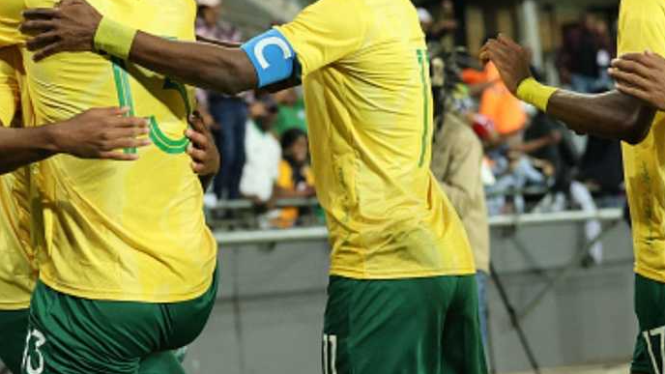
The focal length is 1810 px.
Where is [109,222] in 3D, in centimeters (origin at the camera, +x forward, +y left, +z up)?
(531, 65, -10)

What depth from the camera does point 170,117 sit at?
5431 millimetres

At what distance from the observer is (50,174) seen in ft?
17.7

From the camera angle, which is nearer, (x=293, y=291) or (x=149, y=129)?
(x=149, y=129)

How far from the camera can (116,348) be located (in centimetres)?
535

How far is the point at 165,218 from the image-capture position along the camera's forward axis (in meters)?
5.40

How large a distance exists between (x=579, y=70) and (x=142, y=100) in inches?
907

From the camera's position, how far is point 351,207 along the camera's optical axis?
5.75m

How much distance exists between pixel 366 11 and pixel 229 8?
21.1 meters

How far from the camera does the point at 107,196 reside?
5315mm

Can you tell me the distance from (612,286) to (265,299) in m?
4.57

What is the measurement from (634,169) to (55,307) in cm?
201

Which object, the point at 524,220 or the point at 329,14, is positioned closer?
the point at 329,14

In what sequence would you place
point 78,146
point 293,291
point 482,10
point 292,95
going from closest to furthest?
point 78,146, point 293,291, point 292,95, point 482,10

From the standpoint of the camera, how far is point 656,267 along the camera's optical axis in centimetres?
606

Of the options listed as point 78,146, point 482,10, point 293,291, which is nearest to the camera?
point 78,146

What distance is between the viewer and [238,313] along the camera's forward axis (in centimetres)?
1422

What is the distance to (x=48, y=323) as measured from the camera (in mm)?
5336

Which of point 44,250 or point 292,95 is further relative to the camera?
point 292,95

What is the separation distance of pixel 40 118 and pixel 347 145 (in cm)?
98

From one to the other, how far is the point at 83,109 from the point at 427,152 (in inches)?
47.2

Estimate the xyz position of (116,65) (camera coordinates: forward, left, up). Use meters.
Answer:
(5.28, 0.63, 0.35)

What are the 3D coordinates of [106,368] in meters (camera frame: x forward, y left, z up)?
(5.37, 0.67, -0.54)
